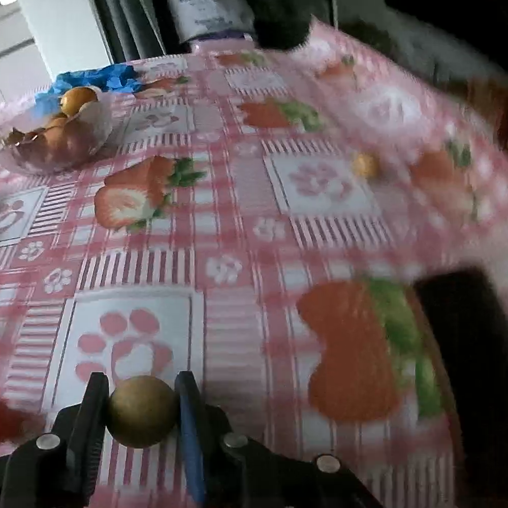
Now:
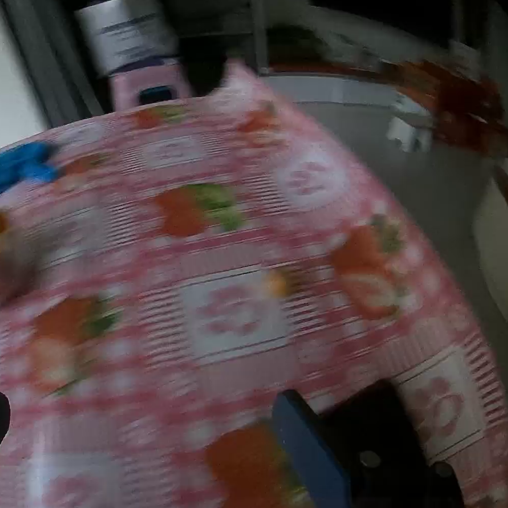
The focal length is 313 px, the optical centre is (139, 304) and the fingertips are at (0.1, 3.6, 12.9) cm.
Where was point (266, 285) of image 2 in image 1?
[354, 168]
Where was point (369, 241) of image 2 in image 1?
[440, 158]
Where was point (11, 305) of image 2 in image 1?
[84, 168]
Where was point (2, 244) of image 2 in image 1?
[91, 111]
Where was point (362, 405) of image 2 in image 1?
[455, 286]
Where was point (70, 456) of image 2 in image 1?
[137, 288]
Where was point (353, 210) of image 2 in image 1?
[425, 134]
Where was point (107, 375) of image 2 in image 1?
[188, 216]
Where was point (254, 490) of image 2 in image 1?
[360, 350]
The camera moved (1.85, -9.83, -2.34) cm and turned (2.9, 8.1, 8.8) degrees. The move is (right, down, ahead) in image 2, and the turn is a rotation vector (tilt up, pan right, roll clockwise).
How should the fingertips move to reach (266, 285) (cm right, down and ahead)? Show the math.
Same point in image 1: (354, 168)
Lens distortion: too large to triangulate
Estimated depth ~ 23.1 cm
Right of the camera ~ 10.0 cm
Down from the camera ~ -1.5 cm
Offset = (right, down, depth) - fingertips = (10.0, -1.5, 23.1) - (0.1, 3.6, 12.9) = (9.9, -5.1, 10.2) cm
Between the fingers? no
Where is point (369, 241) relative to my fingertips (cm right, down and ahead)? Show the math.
Same point in image 1: (440, 158)
Lens distortion: too large to triangulate
Estimated depth ~ 21.1 cm
Right of the camera ~ 19.7 cm
Down from the camera ~ -5.4 cm
Offset = (right, down, depth) - fingertips = (19.7, -5.4, 21.1) - (0.1, 3.6, 12.9) = (19.6, -9.0, 8.2) cm
Between the fingers? no
